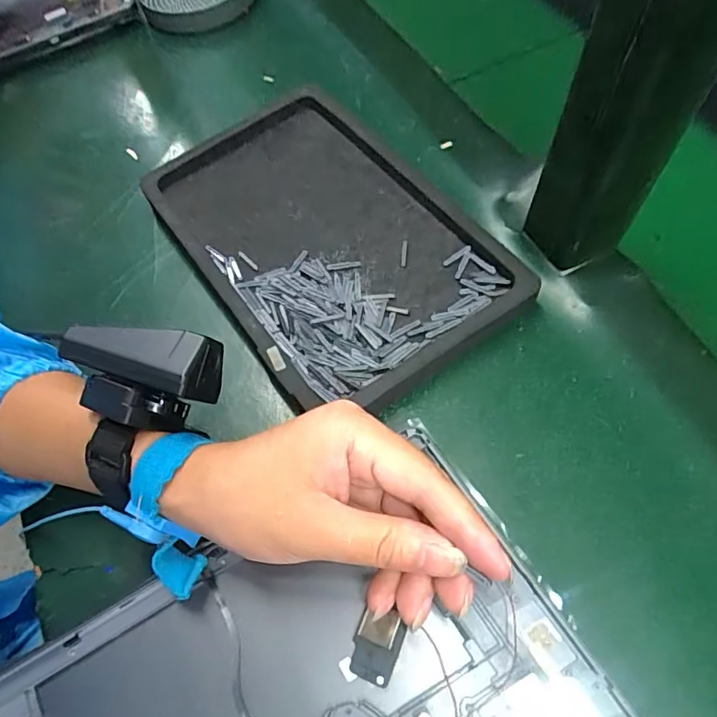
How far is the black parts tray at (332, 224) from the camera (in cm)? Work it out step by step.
Opposite edges: (250, 118), (433, 375)
True size ≈ 20.6 cm
Size in pixels = √((433 − 250)² + (375 − 118)²) = 315 px
Focal length ≈ 520 px
Distance = focal length × true size ÷ size in pixels = 520 × 20.6 ÷ 315 = 34.0 cm
